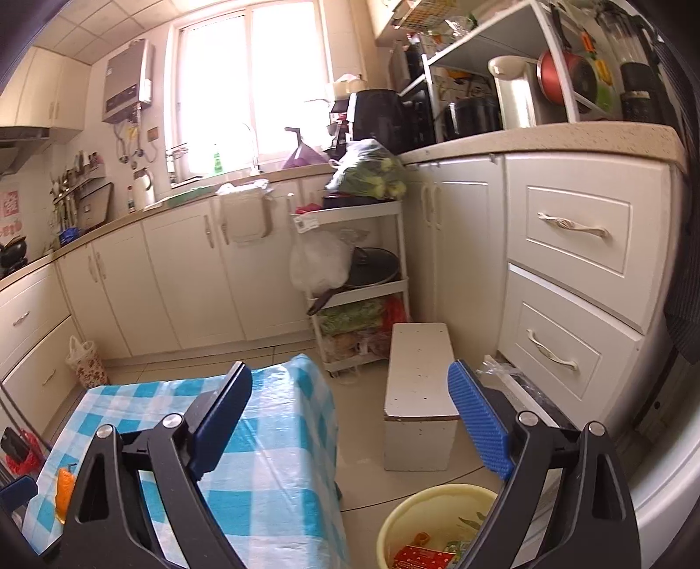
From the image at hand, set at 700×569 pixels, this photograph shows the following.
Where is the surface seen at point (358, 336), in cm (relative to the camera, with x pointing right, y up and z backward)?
(3.3, -16.0, -100.4)

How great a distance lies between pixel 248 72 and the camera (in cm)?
119.0

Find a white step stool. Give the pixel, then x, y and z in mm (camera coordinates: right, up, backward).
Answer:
(420, 394), at (155, -221, -548)

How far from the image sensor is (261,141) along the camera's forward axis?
4.476 ft

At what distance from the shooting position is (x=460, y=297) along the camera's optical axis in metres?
0.711

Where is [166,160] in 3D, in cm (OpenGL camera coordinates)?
(-113.8, 82.4, -123.6)

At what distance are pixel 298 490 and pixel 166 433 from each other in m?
0.224

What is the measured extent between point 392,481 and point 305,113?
70.30 inches

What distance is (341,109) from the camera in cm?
118.5

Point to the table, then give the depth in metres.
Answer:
(263,460), 0.256 metres

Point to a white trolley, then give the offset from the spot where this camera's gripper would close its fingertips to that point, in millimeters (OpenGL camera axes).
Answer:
[359,298], offset (31, 20, -793)

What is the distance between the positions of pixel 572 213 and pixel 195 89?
203.2 cm

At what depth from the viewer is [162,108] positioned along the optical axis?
1.087 metres

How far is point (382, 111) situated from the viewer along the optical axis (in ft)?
3.046

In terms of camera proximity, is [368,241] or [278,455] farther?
[368,241]

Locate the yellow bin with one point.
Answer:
[420,508]

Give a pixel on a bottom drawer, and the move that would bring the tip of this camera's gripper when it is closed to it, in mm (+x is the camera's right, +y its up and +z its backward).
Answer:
(563, 339), offset (364, -42, -220)

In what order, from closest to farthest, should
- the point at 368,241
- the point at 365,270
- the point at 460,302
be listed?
the point at 460,302
the point at 365,270
the point at 368,241

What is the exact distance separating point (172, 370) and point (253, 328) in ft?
1.725

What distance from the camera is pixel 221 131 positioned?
130.6 centimetres

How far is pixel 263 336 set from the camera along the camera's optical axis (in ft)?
3.885

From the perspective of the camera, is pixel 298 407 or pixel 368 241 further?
pixel 368 241
